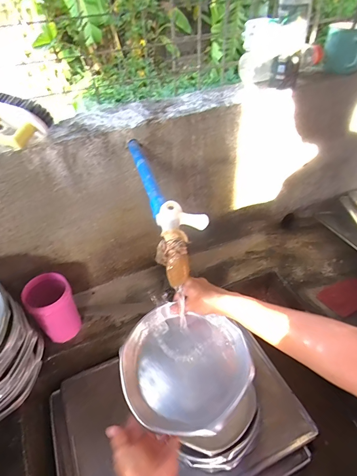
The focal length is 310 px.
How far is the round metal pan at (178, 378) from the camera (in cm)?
49.0
